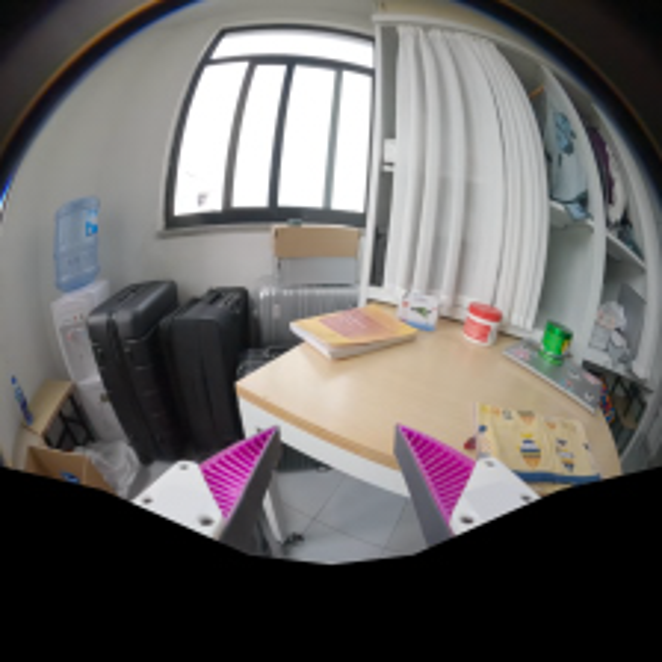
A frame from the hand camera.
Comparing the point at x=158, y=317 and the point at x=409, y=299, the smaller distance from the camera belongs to the point at x=409, y=299.
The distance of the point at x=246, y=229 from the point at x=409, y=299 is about 81.9 cm.
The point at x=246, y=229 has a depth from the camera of 106.5 cm.
